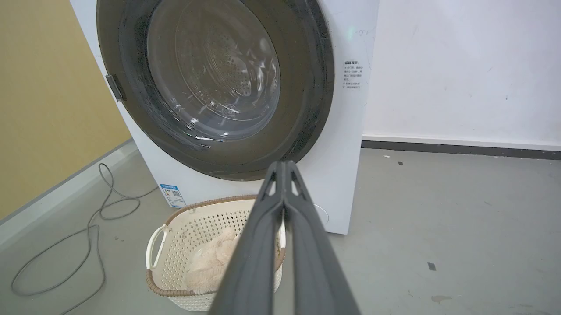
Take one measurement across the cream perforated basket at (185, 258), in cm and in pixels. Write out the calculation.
Actual size ≈ 25.0 cm
Endpoints: (169, 298), (210, 200)
Size in pixels = √((210 − 169)² + (298 − 200)²) = 106 px
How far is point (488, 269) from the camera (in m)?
0.524
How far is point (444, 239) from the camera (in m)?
0.612
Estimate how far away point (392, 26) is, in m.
0.739
